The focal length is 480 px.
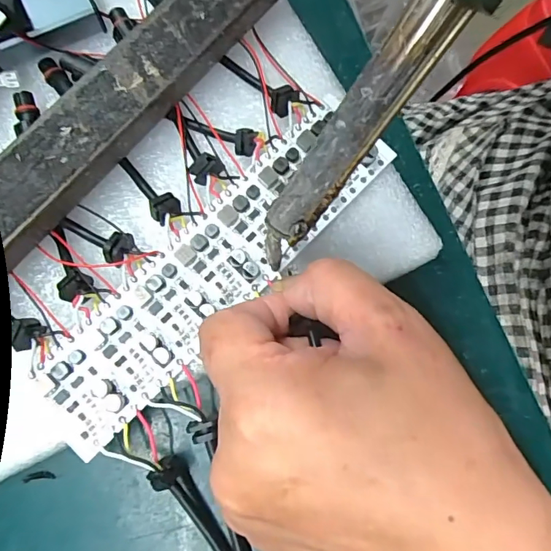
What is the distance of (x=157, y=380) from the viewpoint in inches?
7.19

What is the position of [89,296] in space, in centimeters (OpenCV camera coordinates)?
(-7.2, 0.8, 18.6)

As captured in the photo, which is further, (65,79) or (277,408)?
(65,79)

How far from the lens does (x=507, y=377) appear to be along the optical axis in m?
0.201

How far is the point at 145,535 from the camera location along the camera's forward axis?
0.608 ft

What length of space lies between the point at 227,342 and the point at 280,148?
3.84 inches

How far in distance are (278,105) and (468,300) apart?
11.9cm

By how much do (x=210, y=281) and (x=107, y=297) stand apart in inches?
1.60

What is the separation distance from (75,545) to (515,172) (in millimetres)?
262

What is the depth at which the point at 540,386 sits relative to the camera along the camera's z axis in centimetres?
21.9

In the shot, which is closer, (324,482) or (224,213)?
(324,482)

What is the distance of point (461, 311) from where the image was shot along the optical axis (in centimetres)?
20.9

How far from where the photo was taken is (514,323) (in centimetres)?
22.2

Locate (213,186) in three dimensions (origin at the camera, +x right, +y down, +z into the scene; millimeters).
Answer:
(-26, -37, 198)

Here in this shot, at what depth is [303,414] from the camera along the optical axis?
0.395ft

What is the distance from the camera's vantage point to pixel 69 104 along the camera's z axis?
0.187 m

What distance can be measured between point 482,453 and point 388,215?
105 mm

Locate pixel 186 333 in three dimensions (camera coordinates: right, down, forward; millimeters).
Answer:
(-35, 23, 187)

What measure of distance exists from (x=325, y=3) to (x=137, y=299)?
0.181 meters

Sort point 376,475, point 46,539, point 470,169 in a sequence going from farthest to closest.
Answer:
point 470,169 → point 46,539 → point 376,475

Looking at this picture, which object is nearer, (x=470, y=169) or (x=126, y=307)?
(x=126, y=307)

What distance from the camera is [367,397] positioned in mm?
126

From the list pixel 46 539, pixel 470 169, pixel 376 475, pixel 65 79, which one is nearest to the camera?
pixel 376 475
